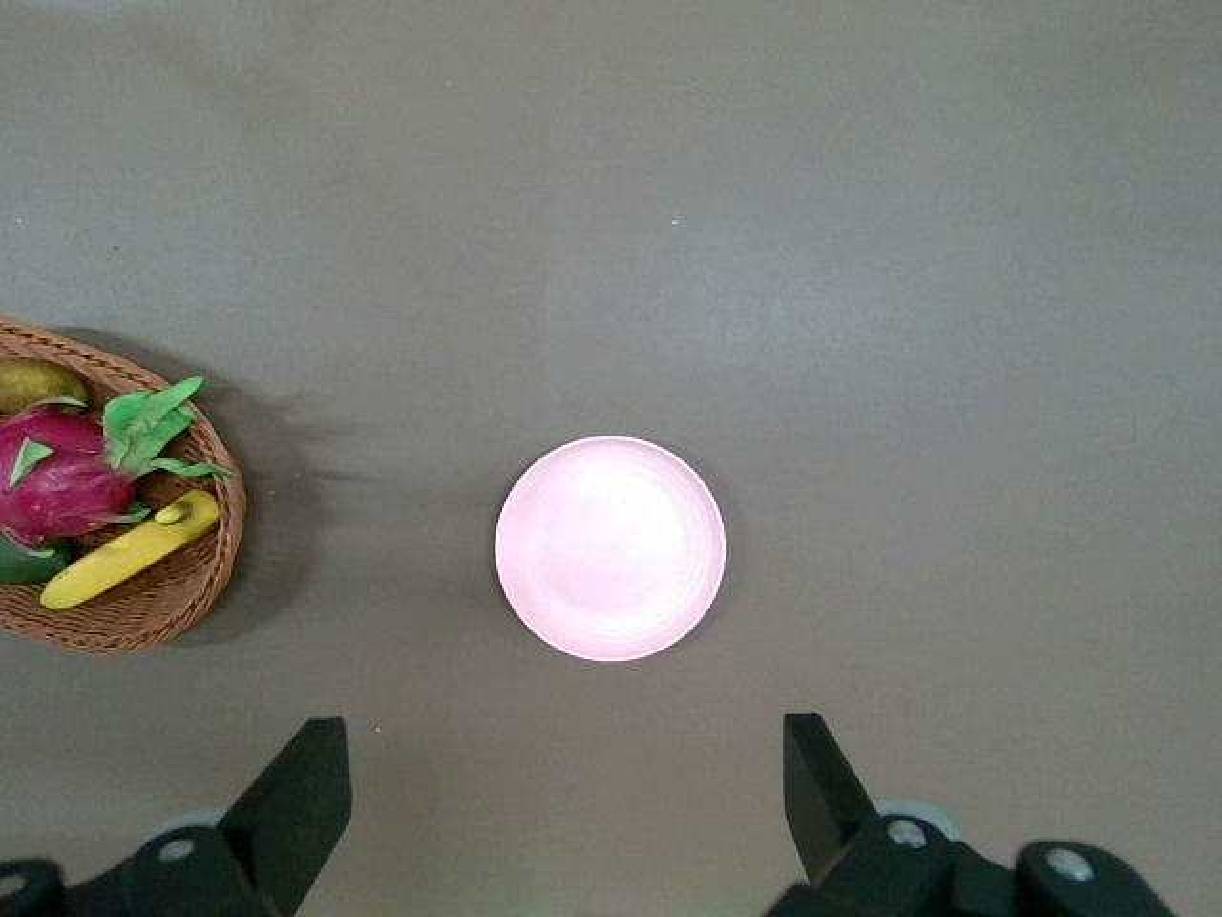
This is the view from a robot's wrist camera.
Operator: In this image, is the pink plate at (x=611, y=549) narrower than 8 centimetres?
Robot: No.
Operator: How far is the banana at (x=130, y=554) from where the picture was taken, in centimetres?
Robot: 60.4 centimetres.
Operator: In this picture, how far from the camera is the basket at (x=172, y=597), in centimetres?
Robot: 63.2 centimetres.
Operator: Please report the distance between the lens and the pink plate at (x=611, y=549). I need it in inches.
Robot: 25.6 inches.
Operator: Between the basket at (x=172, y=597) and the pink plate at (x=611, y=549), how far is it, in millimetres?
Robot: 381 millimetres.
